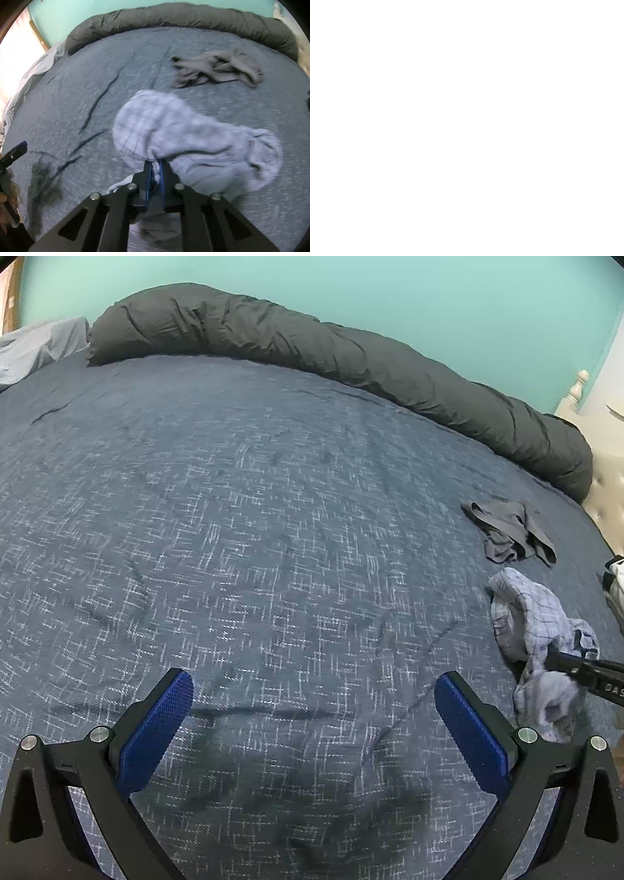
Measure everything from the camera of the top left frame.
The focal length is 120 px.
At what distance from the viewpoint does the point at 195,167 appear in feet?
0.345

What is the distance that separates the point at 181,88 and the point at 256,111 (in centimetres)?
14.9

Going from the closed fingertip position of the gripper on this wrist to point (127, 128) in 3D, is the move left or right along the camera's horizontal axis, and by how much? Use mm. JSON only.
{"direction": "left", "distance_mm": 28}

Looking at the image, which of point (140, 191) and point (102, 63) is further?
point (102, 63)

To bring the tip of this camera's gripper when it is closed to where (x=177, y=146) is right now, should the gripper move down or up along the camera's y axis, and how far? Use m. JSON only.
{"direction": "up", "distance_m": 0.025}

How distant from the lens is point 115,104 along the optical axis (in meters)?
0.192

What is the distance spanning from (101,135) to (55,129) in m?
0.155

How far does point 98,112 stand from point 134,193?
16.6cm

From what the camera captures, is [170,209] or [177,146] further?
[177,146]

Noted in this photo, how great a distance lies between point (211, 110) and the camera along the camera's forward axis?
174 millimetres

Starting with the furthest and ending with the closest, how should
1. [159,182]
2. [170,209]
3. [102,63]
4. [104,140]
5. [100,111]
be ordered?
[102,63], [100,111], [104,140], [159,182], [170,209]

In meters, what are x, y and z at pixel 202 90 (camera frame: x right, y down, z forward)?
(0.085, -0.077, 0.196)

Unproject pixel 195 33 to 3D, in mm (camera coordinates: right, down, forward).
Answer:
(161, -401, 339)

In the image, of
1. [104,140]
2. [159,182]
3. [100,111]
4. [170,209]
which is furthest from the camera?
[100,111]

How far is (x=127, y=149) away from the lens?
108mm

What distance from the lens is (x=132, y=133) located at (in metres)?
0.109

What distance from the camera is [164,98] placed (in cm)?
11.5

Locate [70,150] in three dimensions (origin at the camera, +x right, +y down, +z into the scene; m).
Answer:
(-0.151, 0.030, 0.170)

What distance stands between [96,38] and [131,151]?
35.43 inches

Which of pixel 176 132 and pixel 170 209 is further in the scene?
pixel 176 132

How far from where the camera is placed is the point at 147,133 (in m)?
0.106

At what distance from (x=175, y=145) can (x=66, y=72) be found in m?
0.585

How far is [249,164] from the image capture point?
99mm

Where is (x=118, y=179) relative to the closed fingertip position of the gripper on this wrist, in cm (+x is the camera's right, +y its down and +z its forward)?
(-4.7, 2.1, 0.6)

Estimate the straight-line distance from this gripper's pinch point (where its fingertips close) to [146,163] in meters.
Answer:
0.028

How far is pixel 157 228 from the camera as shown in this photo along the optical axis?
3.54 inches

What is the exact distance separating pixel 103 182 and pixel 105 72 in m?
0.266
